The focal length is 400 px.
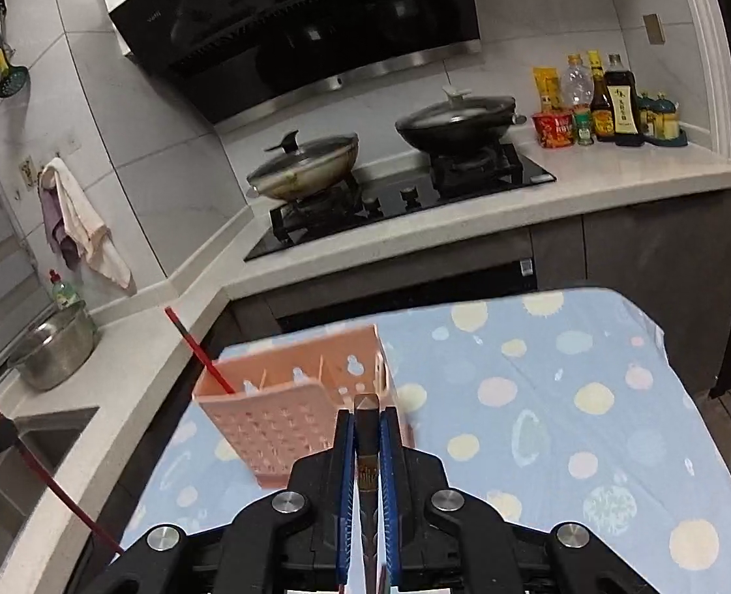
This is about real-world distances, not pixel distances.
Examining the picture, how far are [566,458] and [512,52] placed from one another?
1217 mm

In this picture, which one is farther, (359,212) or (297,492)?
(359,212)

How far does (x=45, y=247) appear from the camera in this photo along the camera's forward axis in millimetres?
877

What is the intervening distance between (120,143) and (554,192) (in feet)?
3.235

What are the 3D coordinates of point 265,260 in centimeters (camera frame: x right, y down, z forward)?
(-23.2, -8.6, 92.2)

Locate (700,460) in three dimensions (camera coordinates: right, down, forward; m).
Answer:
(0.319, 0.148, 0.260)

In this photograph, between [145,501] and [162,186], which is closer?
[145,501]

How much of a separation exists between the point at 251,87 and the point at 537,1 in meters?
0.952

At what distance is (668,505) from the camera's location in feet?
0.796

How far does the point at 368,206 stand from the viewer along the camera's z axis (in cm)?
92.8

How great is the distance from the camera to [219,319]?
0.851 meters

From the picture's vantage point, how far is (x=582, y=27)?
0.966 m

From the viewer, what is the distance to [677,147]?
2.666ft

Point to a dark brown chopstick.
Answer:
(366,440)

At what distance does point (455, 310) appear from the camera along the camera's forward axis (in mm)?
580

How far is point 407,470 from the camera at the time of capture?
8.5 centimetres

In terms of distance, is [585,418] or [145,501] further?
[145,501]

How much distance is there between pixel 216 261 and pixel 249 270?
9.26 inches
